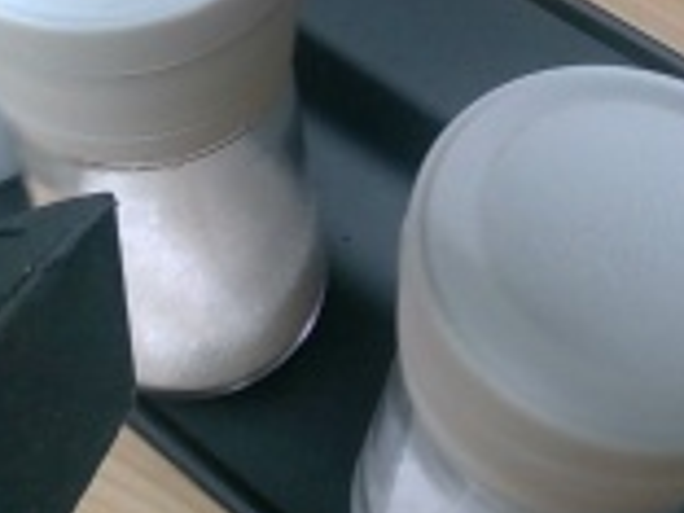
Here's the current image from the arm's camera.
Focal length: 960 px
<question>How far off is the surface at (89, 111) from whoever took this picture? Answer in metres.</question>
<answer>The camera is 0.15 m from the surface at (89, 111).</answer>
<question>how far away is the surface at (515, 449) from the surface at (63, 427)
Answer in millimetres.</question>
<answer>Estimated: 54 mm.</answer>
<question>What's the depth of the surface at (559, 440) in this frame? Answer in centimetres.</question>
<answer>About 11 cm.</answer>
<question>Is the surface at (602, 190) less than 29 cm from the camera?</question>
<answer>yes</answer>
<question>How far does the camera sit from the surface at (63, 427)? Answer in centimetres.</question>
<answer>It's 8 cm away.</answer>
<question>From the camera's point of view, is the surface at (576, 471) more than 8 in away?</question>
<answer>no</answer>
